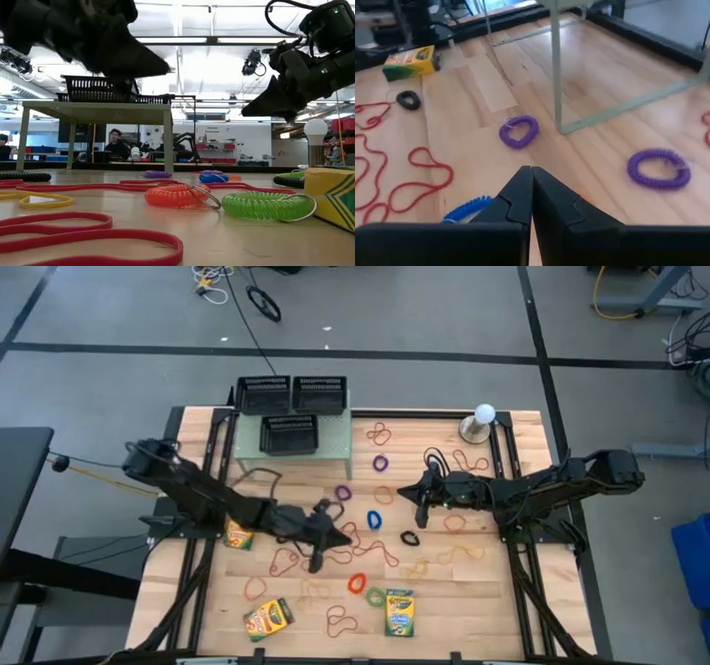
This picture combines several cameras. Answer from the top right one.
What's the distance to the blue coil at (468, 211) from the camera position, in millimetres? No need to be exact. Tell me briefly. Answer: I'd estimate 222 millimeters.
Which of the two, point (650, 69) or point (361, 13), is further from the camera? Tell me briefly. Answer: Point (650, 69) sits farther back.
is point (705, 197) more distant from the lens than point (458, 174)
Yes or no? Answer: No.
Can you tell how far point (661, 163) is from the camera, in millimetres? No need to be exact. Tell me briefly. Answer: I'd say 249 millimeters.
